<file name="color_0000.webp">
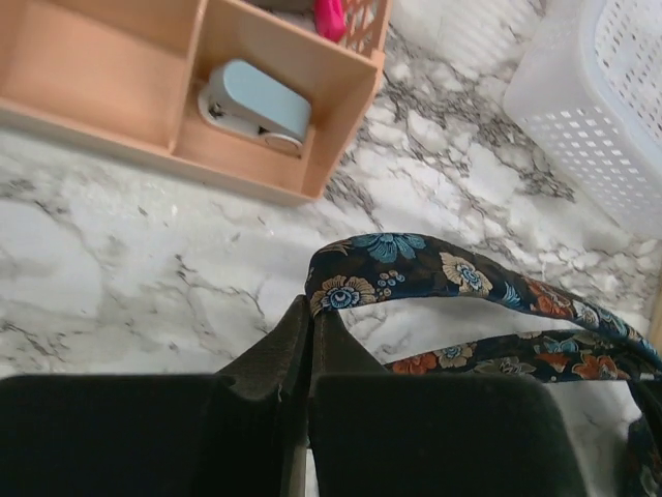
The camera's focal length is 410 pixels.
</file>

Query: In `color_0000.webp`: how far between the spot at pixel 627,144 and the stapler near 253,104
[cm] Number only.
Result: 21.9
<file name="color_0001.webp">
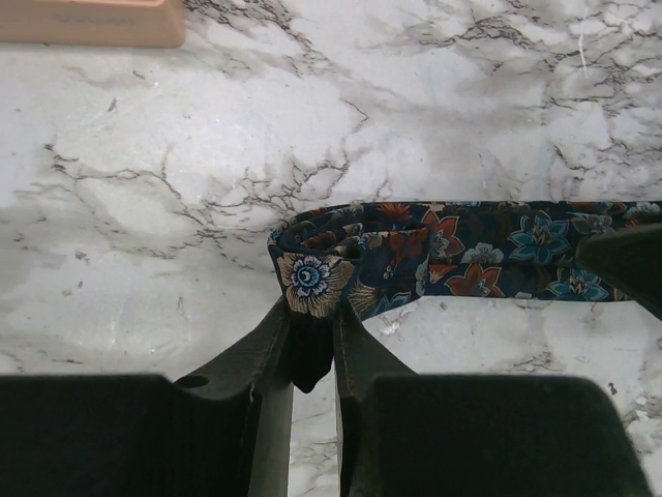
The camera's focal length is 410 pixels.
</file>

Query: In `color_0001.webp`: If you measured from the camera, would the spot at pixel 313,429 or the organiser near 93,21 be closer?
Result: organiser near 93,21
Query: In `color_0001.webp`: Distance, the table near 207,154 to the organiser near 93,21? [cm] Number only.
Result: 7.1
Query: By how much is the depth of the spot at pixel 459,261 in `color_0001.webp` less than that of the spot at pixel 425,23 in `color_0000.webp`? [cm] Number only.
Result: 8.2
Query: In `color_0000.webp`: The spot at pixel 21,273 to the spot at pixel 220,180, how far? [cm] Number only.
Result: 11.6
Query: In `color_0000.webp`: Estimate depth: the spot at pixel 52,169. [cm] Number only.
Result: 21.9
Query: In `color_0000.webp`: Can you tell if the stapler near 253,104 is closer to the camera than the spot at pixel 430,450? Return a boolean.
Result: false
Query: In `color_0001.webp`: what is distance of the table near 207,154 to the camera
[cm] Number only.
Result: 20.7
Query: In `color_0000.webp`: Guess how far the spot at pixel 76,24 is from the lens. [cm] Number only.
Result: 19.9
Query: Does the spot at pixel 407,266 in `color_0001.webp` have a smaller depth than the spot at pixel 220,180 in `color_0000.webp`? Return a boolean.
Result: true
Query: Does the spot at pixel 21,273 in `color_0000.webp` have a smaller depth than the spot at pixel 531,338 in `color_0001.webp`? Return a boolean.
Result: true
